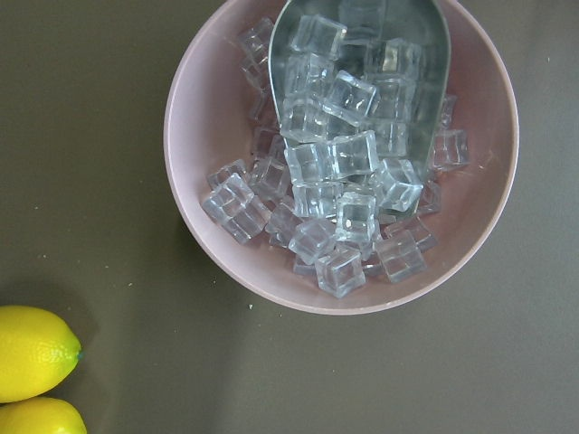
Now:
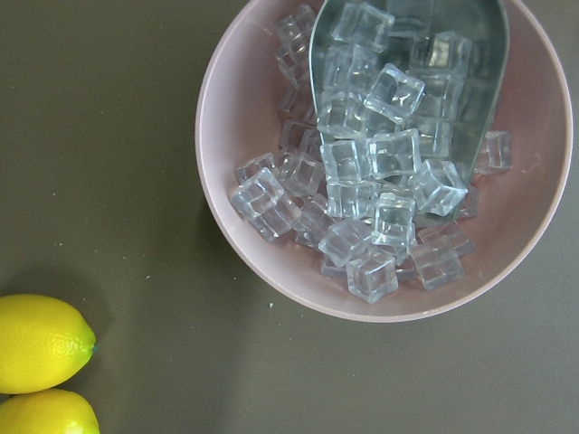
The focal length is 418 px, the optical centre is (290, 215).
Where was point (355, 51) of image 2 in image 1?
[312, 59]
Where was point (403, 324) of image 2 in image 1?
[379, 319]
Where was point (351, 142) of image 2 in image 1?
[311, 145]
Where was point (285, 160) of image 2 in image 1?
[255, 165]
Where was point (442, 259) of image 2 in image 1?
[405, 253]
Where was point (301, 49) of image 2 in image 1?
[264, 59]
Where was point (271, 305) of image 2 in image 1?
[251, 306]
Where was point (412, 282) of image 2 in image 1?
[379, 276]
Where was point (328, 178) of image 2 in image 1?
[294, 180]
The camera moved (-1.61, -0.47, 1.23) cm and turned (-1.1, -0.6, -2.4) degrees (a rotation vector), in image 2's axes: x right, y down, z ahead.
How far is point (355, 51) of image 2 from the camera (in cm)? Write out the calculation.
Same point in image 1: (312, 59)
Lens distortion: small
With the camera's turn undone = (312, 59) rotated by (1.1, 0.6, 2.4) degrees = (323, 51)
Disparity in x = 323 - 355 = -32 px
Pixels from centre = 323 - 290 = 33 px
Depth = (focal length × move right - pixels from centre × move ahead) / disparity = (418 × (-1.61) - 33 × 1.23) / (-32) = (-672.98 - 40.59) / (-32) = -713.57 / (-32) = 22.3 cm
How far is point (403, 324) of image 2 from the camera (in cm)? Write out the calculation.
Same point in image 1: (379, 319)
Lens distortion: small
With the camera's turn undone = (379, 319) rotated by (1.1, 0.6, 2.4) degrees = (379, 314)
Disparity in x = 379 - 403 = -24 px
Pixels from centre = 379 - 290 = 89 px
Depth = (focal length × move right - pixels from centre × move ahead) / disparity = (418 × (-1.61) - 89 × 1.23) / (-24) = (-672.98 - 109.47) / (-24) = -782.45 / (-24) = 32.6 cm
